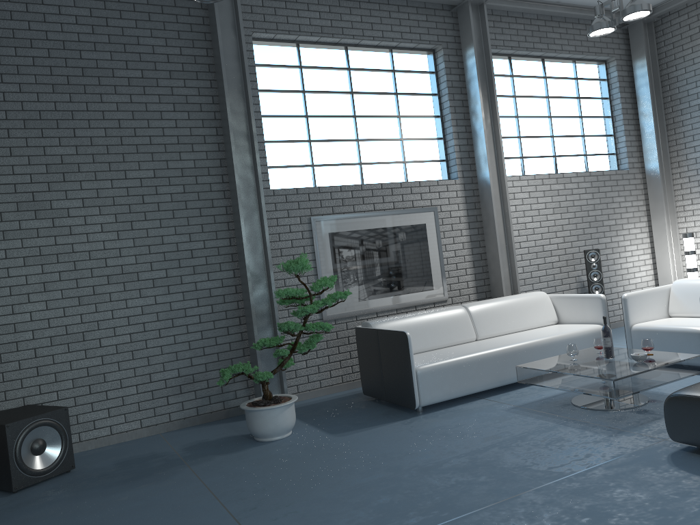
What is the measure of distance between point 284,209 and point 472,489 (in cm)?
333

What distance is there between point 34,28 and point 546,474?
194 inches

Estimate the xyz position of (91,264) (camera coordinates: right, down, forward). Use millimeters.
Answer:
(-2105, 20, 4946)

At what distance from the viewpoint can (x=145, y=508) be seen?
11.2 ft

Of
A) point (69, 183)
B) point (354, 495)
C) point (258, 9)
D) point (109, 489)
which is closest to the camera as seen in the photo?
point (354, 495)

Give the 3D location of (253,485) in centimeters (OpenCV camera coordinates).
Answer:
(-57, 132, 359)

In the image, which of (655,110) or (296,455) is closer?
(296,455)

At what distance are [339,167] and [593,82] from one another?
13.3 ft

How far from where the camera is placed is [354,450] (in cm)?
402

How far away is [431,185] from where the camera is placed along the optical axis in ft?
21.4

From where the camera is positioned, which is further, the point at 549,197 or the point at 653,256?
the point at 653,256

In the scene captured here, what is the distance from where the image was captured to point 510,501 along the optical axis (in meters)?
2.95

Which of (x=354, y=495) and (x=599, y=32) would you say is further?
(x=599, y=32)

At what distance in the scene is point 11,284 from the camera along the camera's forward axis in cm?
468

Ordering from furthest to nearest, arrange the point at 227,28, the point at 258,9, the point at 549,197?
1. the point at 549,197
2. the point at 258,9
3. the point at 227,28

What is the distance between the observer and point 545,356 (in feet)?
17.3

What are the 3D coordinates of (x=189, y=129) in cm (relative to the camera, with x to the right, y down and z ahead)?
(-142, -118, 536)

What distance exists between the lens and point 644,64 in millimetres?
7809

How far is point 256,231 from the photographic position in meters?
5.37

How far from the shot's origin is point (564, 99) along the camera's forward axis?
777cm

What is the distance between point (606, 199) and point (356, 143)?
3.53 metres

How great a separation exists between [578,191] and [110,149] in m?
5.43

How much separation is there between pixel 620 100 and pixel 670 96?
62cm
